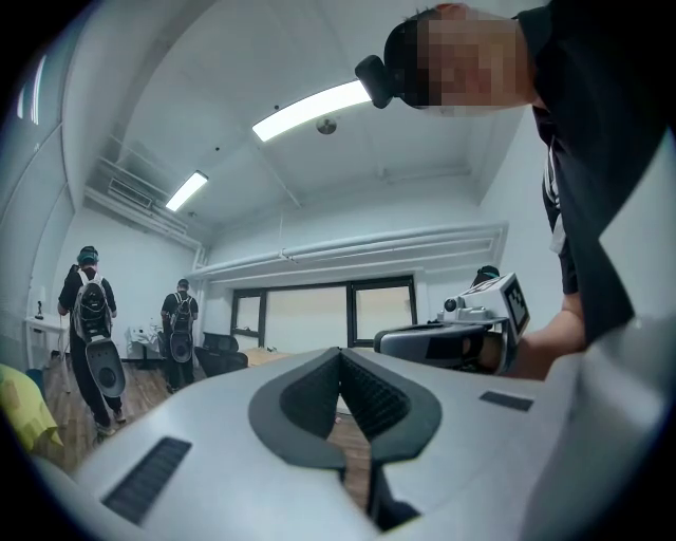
Operator: From the camera, how far is the spot at <334, 154>? Answer in a sentence.
Robot: Its depth is about 2.02 metres.
Operator: If I drew a straight line from the spot at <334, 154> to the spot at <335, 216>, how long would it be? Tell me briefly.
Robot: About 0.93 metres.
Operator: In this picture, how far from the camera is the spot at <364, 294>? Answer in a sentence.
Robot: I'd say 2.38 metres.
Operator: Of the spot at <221, 212> and the spot at <335, 216>, which one is farther from the camera? Answer in a sentence.
Robot: It would be the spot at <221, 212>.
Operator: How far away from the viewer does the spot at <377, 164> sit? Tell me briefly.
Robot: Roughly 2.10 metres.
